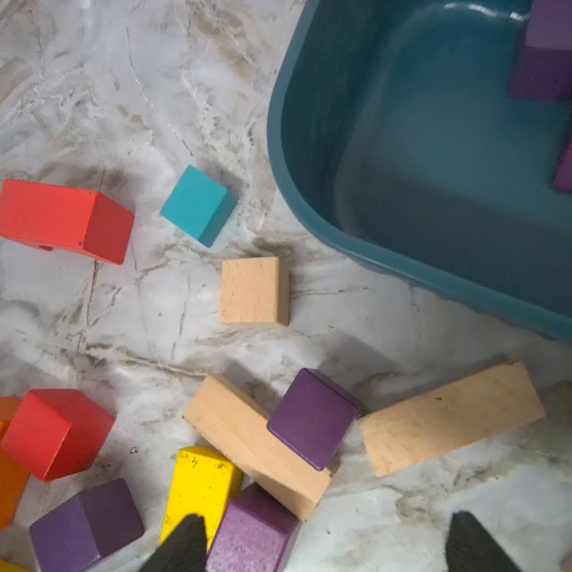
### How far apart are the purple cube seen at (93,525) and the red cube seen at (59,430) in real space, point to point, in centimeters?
4.3 centimeters

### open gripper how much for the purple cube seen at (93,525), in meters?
0.030 meters

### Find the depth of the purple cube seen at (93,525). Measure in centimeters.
17.2 centimeters

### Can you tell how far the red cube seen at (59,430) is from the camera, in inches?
7.0 inches

